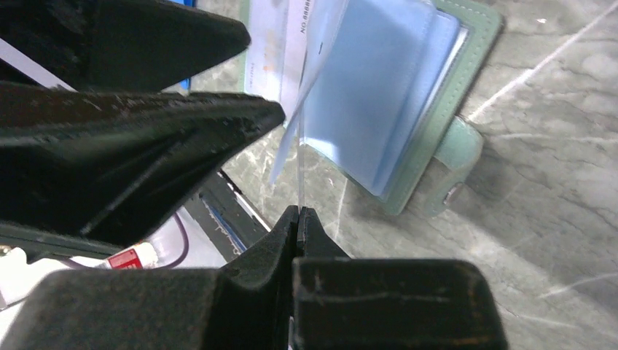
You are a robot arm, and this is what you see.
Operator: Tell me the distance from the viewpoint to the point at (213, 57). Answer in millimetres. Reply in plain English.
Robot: It's 146 mm away.
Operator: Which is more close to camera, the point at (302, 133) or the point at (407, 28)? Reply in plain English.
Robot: The point at (407, 28).
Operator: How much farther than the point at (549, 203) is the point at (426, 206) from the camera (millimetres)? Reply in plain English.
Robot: The point at (426, 206) sits 41 mm further back.
